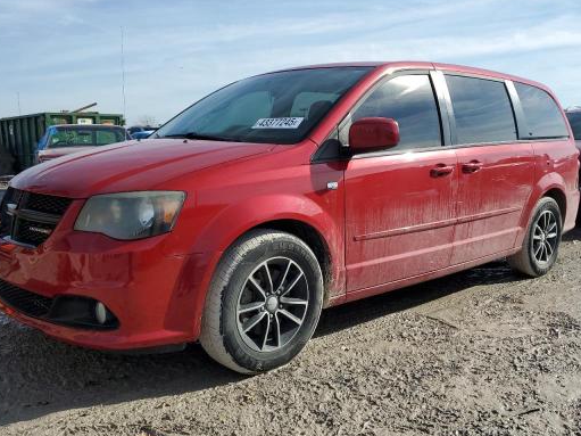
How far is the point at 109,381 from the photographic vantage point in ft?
10.7

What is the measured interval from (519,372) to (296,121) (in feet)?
6.32

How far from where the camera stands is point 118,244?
2905mm

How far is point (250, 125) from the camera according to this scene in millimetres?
3920

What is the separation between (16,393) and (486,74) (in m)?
4.14

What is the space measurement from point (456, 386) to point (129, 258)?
1799mm

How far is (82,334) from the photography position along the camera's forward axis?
117 inches

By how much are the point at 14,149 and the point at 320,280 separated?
61.3 feet

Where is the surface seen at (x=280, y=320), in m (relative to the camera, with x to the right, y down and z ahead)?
(-0.06, 0.57, 3.42)

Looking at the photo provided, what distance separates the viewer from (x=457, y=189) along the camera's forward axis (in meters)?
4.37

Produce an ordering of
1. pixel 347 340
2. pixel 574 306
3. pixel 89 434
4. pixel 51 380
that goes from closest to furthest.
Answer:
pixel 89 434 → pixel 51 380 → pixel 347 340 → pixel 574 306

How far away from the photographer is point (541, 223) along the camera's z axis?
18.3 feet

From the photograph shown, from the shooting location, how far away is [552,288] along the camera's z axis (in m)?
5.25

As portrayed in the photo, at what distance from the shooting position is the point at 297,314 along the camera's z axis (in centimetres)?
348

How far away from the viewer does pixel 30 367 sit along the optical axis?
11.2 feet

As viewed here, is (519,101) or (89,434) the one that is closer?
(89,434)

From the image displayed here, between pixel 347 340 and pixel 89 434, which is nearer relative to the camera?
pixel 89 434

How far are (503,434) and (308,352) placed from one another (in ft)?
4.20

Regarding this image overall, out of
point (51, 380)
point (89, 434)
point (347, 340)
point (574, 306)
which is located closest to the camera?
point (89, 434)

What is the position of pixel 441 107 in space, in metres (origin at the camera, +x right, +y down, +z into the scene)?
(1.09, -0.79, 4.41)

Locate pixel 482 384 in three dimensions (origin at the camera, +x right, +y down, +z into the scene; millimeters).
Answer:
(1014, 876, 3263)

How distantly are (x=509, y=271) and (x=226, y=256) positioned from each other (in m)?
3.70
